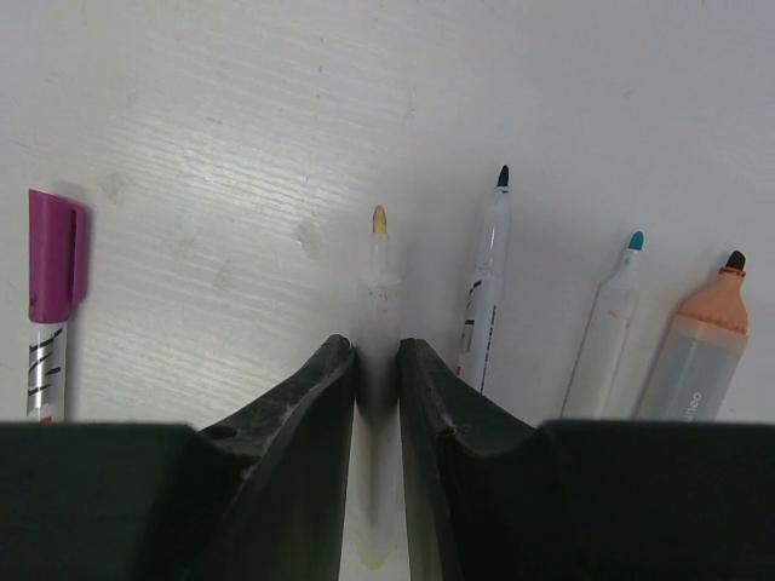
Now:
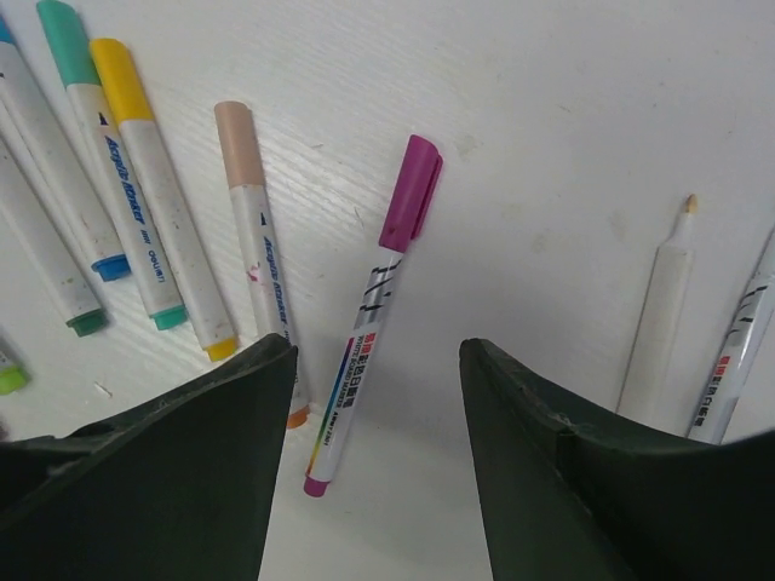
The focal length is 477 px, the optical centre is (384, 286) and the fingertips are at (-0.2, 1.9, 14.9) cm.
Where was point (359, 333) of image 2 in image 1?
[30, 419]
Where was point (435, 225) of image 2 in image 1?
[100, 281]
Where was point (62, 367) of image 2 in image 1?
out of view
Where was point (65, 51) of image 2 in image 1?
out of view
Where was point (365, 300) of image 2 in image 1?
[30, 382]
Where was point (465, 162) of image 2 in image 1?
[117, 204]
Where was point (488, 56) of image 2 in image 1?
[114, 76]
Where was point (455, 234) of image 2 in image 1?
[128, 283]
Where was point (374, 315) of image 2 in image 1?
[44, 396]
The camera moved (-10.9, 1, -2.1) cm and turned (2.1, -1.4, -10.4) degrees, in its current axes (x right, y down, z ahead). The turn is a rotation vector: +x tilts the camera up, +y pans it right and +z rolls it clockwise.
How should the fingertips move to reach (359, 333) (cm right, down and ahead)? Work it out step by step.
In image 1: (30, 419)
Lens distortion: small
Without the rotation = (30, 419) rotated by (-2.1, 1.4, 10.4) degrees = (25, 371)
Shift in x = 25 - 359 = -334 px
Pixels from centre = 25 - 384 = -359 px
Depth = (focal length * move right - pixels from centre * move ahead) / shift = (477 * (-10.9) - (-359) * (-2.1)) / (-334) = (-5199.3 - 753.9) / (-334) = -5953.2 / (-334) = 17.8 cm
Right of the camera = (x - centre x) * depth / focal length = (359 - 384) * 17.8 / 477 = -0.9 cm
Down from the camera = (y - centre y) * depth / focal length = (333 - 286) * 17.8 / 477 = 1.8 cm
Offset = (right, down, depth) - fingertips = (-0.9, 1.8, 17.8) - (-0.2, 1.9, 14.9) = (-0.7, -0.1, 2.9) cm
Between the fingers? no
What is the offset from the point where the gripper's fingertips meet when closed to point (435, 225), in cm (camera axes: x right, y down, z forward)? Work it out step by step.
In image 1: (100, 281)
Lens distortion: small
Without the rotation = (100, 281) rotated by (-2.1, 1.4, 10.4) degrees = (120, 249)
Shift in x = 120 - 435 = -315 px
Pixels from centre = 120 - 384 = -264 px
Depth = (focal length * move right - pixels from centre * move ahead) / shift = (477 * (-10.9) - (-264) * (-2.1)) / (-315) = (-5199.3 - 554.4) / (-315) = -5753.7 / (-315) = 18.3 cm
Right of the camera = (x - centre x) * depth / focal length = (435 - 384) * 18.3 / 477 = 2.0 cm
Down from the camera = (y - centre y) * depth / focal length = (225 - 286) * 18.3 / 477 = -2.3 cm
Offset = (right, down, depth) - fingertips = (2.0, -2.3, 18.3) - (-0.2, 1.9, 14.9) = (2.2, -4.2, 3.4) cm
Between the fingers? no
